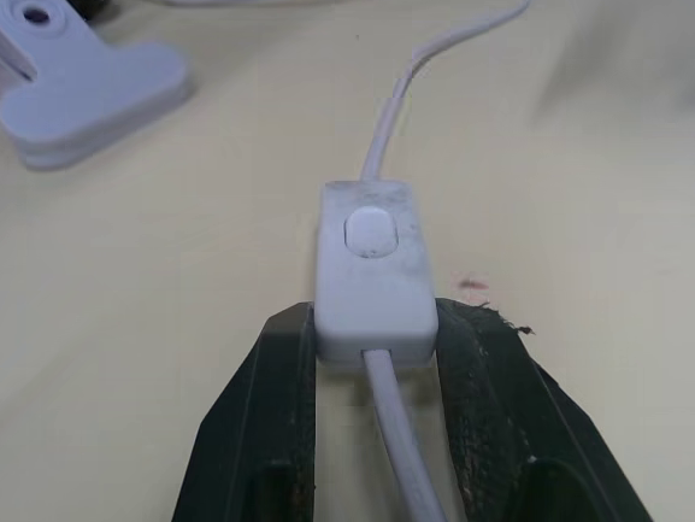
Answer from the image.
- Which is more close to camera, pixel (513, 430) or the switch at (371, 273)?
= pixel (513, 430)
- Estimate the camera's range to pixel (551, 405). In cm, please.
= 6.3
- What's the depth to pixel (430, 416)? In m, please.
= 0.091
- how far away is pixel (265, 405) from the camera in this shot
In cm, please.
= 6.5
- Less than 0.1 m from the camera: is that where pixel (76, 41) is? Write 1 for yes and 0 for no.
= 0
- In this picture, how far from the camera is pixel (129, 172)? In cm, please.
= 15.8
